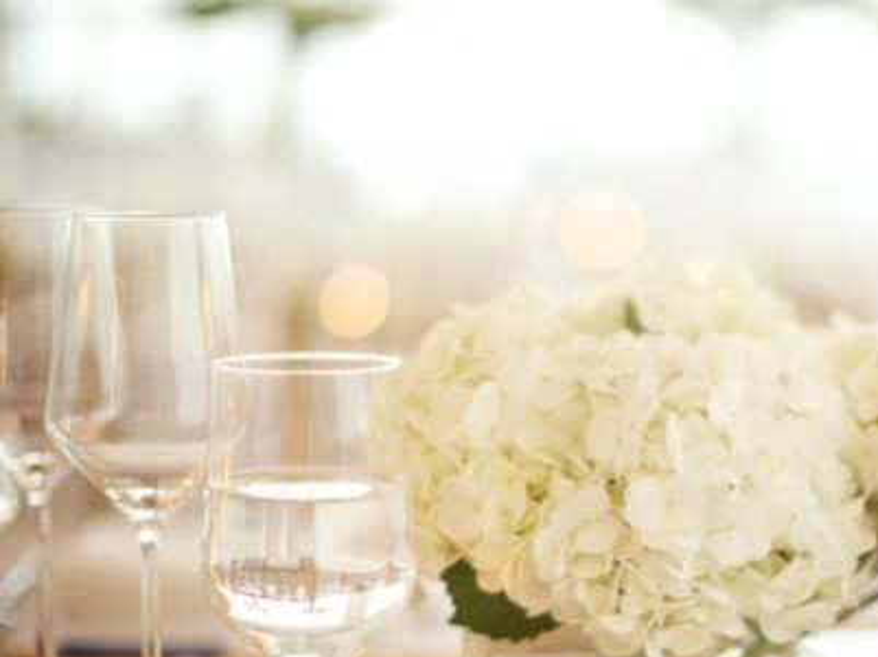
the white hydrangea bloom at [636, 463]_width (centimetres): 18.6
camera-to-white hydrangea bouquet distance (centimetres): 96.8
